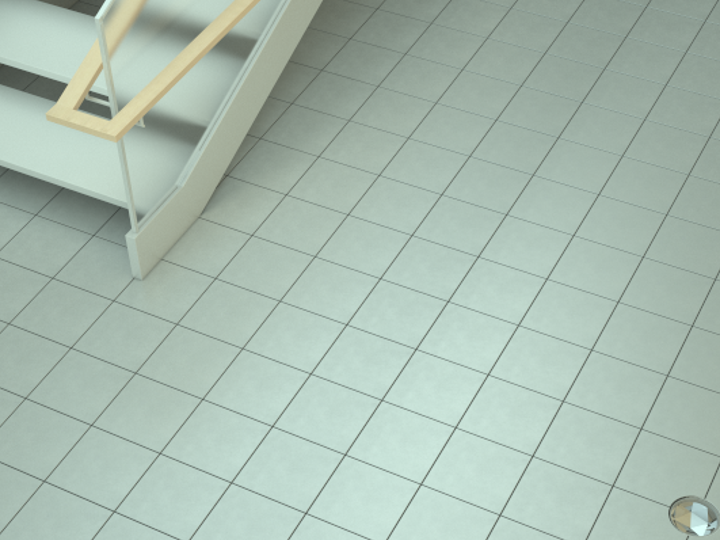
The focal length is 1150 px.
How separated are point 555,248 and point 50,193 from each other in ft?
7.72

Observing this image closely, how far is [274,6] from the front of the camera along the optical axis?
18.7 ft

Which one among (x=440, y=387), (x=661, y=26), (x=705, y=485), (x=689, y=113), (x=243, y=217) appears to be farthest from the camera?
(x=661, y=26)

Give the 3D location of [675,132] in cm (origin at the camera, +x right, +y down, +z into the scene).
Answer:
(152, -62, 604)

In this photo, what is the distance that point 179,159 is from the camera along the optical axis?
17.3ft

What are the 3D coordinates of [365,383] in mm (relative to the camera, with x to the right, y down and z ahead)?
(24, 454, 4736)

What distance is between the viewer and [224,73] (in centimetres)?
544

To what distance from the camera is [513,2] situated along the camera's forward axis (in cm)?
693

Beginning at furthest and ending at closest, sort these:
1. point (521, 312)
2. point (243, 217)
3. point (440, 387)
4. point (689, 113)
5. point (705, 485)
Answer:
point (689, 113)
point (243, 217)
point (521, 312)
point (440, 387)
point (705, 485)

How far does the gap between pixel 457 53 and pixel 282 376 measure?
2.47 meters

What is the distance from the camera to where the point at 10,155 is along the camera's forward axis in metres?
5.58

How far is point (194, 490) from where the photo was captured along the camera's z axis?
4297 mm

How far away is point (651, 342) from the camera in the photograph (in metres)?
4.93

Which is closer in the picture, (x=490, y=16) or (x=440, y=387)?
(x=440, y=387)

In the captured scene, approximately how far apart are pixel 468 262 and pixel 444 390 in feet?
2.57

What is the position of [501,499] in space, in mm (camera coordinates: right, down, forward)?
(533, 844, 4283)

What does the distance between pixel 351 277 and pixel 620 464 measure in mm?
1478

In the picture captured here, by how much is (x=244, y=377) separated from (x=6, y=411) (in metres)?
0.97

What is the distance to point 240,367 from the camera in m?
4.80

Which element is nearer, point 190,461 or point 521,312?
point 190,461

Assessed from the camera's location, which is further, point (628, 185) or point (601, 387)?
point (628, 185)

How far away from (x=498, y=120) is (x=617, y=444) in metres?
2.13

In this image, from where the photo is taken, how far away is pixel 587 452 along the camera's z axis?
14.7ft
